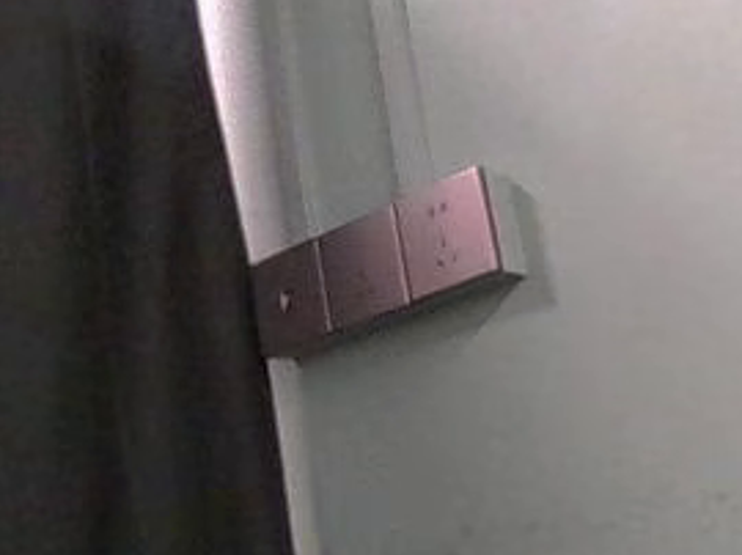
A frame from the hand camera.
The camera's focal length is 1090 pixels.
To fit around the socket strip, the fingers should spread 88 millimetres.
